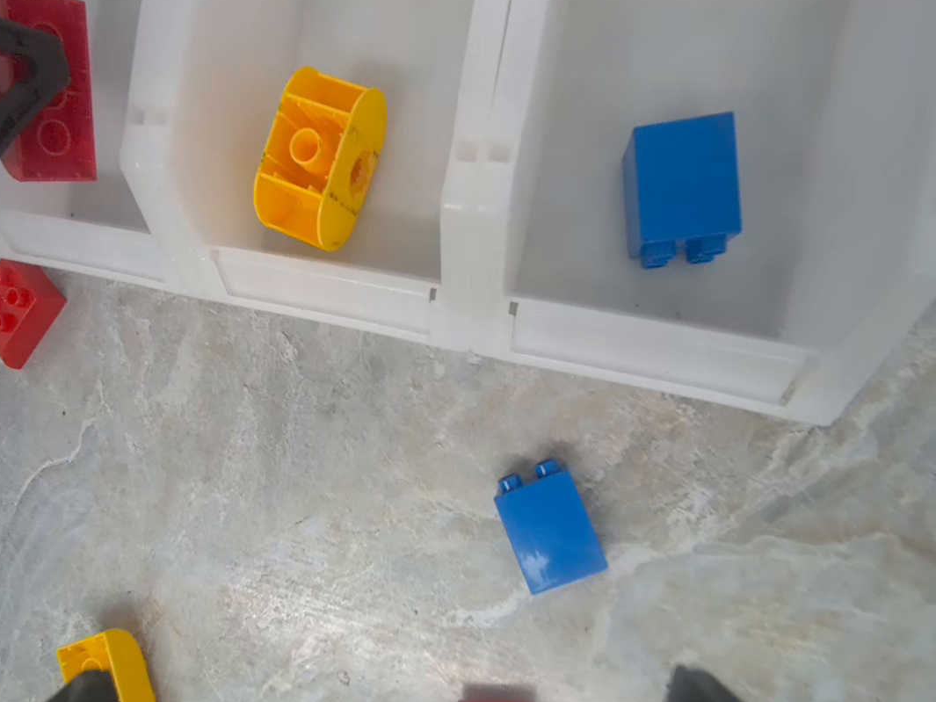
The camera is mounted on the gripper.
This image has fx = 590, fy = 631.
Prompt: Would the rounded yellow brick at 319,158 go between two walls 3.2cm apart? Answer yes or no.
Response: No.

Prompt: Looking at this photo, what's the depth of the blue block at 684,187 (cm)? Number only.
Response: 20.0

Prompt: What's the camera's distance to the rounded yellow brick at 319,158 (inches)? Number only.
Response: 9.0

